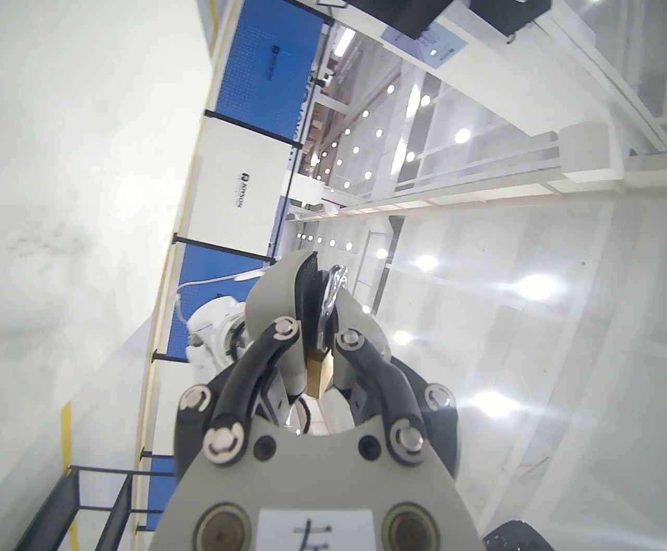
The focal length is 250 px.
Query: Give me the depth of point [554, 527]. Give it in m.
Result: 4.042
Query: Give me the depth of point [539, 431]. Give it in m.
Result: 4.694
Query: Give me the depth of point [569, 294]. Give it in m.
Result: 4.714
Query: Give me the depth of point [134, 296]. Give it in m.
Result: 0.452
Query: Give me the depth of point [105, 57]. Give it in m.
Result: 0.203
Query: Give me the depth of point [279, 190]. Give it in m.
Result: 3.057
